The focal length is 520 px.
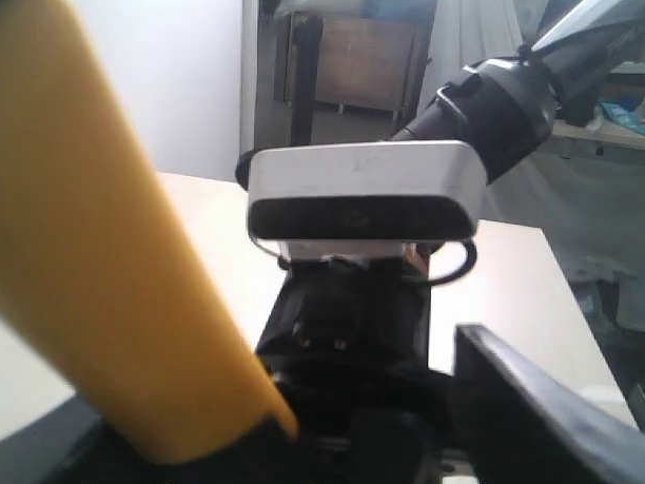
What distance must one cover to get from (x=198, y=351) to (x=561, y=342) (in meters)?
0.600

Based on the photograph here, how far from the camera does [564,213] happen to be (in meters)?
2.175

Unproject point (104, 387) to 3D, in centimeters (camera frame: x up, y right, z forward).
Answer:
(-1.9, -2.9, 7.0)

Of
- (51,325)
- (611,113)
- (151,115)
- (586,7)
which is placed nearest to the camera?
(51,325)

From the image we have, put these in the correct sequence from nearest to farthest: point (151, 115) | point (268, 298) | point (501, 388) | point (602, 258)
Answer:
point (501, 388)
point (268, 298)
point (151, 115)
point (602, 258)

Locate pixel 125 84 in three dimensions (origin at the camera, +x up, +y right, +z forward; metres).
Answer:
(0.250, -0.312, 0.816)

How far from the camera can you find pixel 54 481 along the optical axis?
0.062m

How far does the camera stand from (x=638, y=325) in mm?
2182

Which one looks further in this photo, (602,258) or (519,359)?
(602,258)

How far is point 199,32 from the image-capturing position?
1095 millimetres

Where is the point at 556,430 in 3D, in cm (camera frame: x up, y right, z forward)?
(-2.6, 3.3, 7.5)

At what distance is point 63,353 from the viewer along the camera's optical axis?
6.5cm

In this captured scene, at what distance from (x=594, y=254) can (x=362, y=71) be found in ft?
5.799

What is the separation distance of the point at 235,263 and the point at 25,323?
616mm

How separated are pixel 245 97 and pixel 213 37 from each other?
0.985 feet

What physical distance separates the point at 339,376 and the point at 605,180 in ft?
7.186

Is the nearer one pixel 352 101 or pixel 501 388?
pixel 501 388

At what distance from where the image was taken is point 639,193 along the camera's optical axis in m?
2.027

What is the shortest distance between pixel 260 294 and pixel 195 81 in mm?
666

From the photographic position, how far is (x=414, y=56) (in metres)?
3.170

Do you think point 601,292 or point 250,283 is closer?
point 250,283

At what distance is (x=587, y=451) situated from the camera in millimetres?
70

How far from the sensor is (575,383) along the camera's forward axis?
1.767 ft
